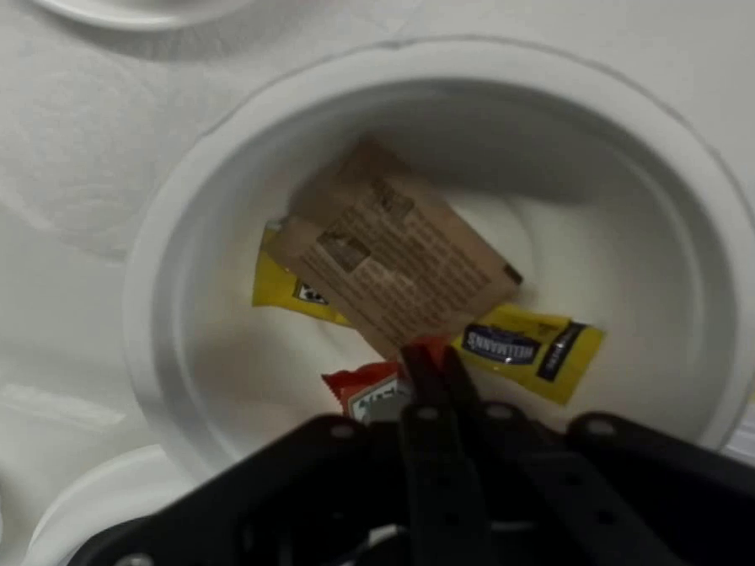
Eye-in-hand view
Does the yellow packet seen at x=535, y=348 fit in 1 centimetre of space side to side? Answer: No.
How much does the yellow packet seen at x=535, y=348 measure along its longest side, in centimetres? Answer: 3.7 centimetres.
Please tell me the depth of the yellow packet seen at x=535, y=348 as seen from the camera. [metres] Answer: 0.192 metres.
